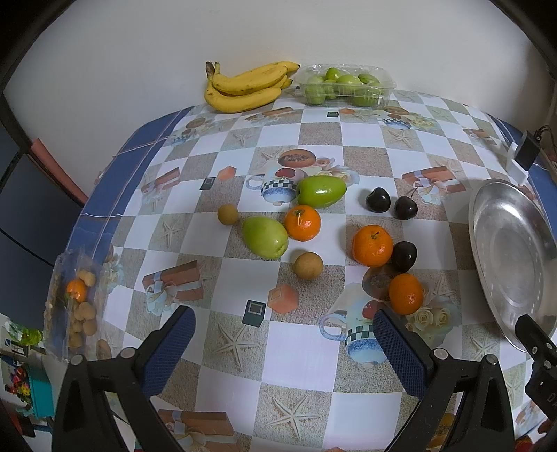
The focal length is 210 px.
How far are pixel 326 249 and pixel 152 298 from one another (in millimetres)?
218

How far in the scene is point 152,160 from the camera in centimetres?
37.4

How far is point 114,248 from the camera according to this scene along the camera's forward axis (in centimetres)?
28.4

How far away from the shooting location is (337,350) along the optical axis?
16.9 centimetres

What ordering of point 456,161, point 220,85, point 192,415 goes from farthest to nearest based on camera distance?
point 220,85 → point 456,161 → point 192,415

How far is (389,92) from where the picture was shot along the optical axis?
283mm

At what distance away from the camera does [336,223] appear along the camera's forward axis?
228mm

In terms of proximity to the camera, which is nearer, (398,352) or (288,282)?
(398,352)

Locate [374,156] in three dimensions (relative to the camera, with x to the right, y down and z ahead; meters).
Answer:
(0.129, -0.123, 0.261)

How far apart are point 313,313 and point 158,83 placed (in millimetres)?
684

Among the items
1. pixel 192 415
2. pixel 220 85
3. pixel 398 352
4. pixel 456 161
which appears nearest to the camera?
pixel 398 352

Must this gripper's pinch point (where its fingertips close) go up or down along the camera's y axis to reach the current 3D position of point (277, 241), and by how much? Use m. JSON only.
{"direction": "up", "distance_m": 0.037}

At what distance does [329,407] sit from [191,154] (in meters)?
0.421

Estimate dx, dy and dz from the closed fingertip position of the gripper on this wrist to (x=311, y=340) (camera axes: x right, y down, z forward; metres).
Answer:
(0.026, 0.052, 0.048)

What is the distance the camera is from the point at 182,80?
0.404m

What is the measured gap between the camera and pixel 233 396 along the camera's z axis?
0.540 ft

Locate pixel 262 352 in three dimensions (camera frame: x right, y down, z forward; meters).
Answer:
(-0.019, 0.101, 0.181)

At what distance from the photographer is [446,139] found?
25.6cm

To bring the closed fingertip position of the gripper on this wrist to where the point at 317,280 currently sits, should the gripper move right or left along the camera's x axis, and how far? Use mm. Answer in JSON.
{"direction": "right", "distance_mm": 34}

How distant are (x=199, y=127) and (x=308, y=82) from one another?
0.248m

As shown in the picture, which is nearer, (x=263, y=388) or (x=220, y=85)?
(x=263, y=388)

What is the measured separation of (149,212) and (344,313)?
320 mm

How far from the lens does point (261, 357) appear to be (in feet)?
0.587

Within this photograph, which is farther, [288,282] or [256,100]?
[256,100]

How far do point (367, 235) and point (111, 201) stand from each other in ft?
1.616

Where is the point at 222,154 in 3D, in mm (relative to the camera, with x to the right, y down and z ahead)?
(-98, -149, 321)

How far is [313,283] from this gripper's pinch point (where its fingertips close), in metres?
0.080
